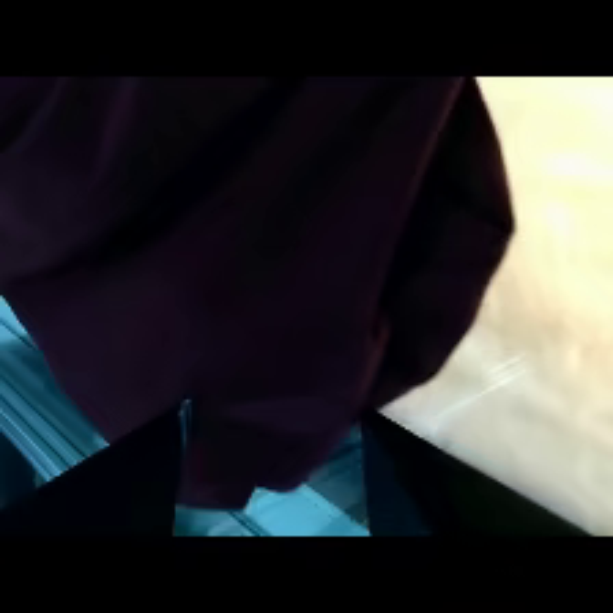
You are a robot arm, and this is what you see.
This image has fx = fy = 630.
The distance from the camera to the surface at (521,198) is 18.7 centimeters.
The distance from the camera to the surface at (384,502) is 16.9 centimeters.
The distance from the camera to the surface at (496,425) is 20.8 centimeters.
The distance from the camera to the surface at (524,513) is 12.9 centimeters.
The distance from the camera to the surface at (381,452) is 16.9 centimeters.
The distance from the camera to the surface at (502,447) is 20.8 centimeters.
